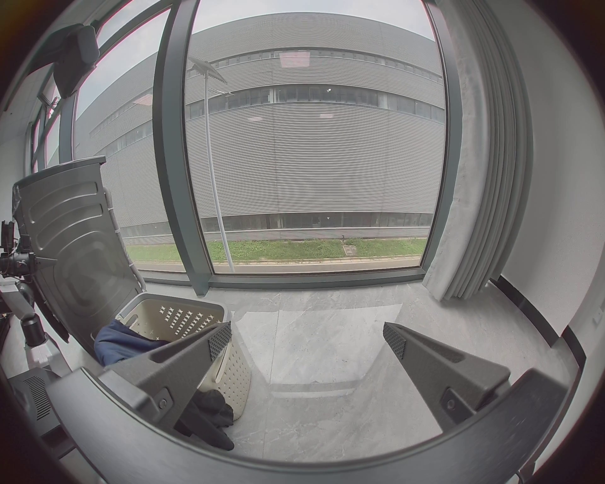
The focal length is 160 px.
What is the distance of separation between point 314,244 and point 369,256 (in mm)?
356

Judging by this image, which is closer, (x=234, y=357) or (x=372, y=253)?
(x=234, y=357)

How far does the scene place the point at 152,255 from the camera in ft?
3.040

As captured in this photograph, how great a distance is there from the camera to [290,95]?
1.953 ft

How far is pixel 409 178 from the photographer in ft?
2.512

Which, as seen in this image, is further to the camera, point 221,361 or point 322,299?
point 322,299

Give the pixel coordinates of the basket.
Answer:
[177, 315]

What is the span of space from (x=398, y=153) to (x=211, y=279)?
1304 millimetres

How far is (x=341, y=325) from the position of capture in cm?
71.0

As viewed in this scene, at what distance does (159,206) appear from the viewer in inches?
30.30

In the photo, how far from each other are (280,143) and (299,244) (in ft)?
1.745

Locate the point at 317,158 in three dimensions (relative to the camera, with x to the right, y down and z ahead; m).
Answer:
(0.069, -0.398, 0.729)

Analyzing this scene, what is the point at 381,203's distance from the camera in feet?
2.719

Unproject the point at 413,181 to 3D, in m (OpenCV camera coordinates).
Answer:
(0.615, -0.332, 0.774)

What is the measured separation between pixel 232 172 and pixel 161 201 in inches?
19.29

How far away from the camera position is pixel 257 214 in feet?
2.770

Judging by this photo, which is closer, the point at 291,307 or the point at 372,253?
the point at 291,307

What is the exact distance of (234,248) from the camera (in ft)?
3.049
